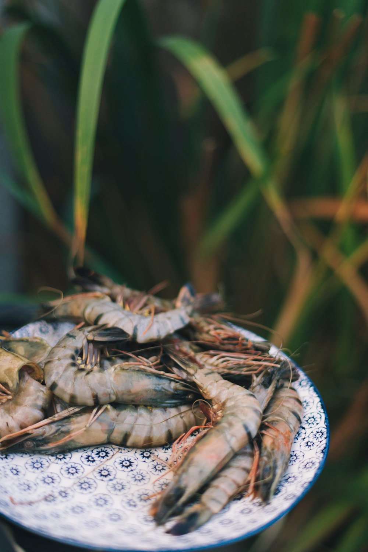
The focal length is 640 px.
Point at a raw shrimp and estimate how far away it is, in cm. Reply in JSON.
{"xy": [216, 439], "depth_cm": 39.0}
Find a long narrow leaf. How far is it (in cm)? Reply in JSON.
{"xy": [220, 98], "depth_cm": 56.5}
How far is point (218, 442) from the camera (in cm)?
38.9
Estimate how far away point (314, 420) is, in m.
0.435
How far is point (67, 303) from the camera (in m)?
0.514
